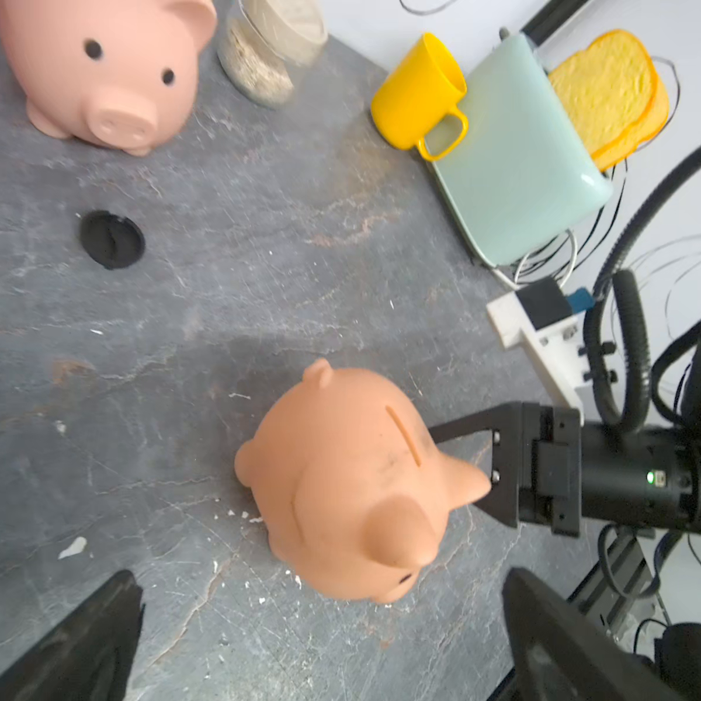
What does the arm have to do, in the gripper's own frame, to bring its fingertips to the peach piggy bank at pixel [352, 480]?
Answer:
In the end effector's own frame, reaching the peach piggy bank at pixel [352, 480] takes a move of 1.3 cm right, 2.8 cm down and 5.9 cm forward.
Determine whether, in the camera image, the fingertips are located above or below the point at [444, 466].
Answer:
The fingertips appear below the point at [444, 466] in the camera image.
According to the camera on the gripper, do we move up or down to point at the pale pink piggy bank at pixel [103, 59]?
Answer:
In my own camera frame, to point at the pale pink piggy bank at pixel [103, 59] I have to go up.
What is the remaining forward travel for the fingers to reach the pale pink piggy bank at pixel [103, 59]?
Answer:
The forward distance from the fingertips along the gripper's axis to the pale pink piggy bank at pixel [103, 59] is 17.4 cm.
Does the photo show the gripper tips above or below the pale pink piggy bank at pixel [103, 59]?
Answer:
The gripper tips appear below the pale pink piggy bank at pixel [103, 59] in the photo.
